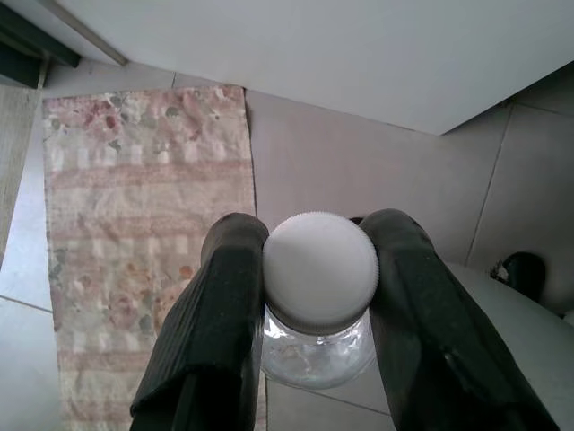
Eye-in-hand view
### Give me the direct distance from the faded floral runner rug located at <134, 198> to the pale tiled floor located at <359, 171>. No need to be exact.
Around 16 inches.

### Depth of the faded floral runner rug located at <134, 198> from the viewer? No need to be exact.
Around 26 inches.

### Which is further into the scene, point <349, 326> or point <169, 199>?
Point <169, 199>.

### Now find how far point <334, 57> is from point <326, 134>. No need to be exact.
Around 9 inches.

